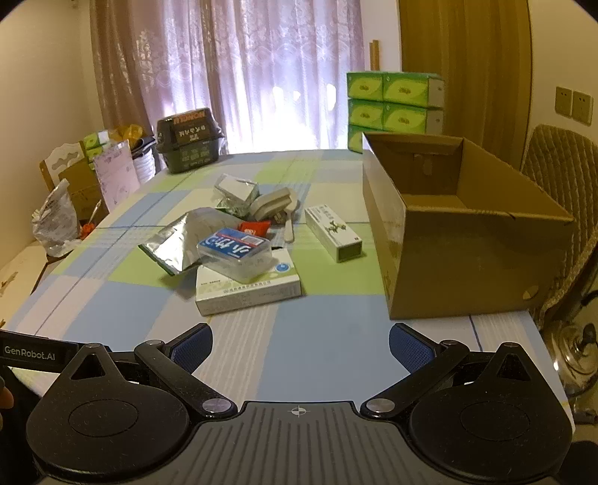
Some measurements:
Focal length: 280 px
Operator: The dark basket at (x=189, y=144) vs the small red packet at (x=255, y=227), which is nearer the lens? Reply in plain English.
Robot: It's the small red packet.
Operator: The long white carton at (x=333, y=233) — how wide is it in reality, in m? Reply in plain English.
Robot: Close to 0.046 m.
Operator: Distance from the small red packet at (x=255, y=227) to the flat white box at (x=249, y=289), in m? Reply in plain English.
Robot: 0.145 m
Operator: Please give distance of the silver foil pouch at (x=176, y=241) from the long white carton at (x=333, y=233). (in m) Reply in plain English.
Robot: My estimate is 0.215 m.
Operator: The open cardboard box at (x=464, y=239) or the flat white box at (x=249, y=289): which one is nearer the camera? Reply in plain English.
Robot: Looks like the open cardboard box.
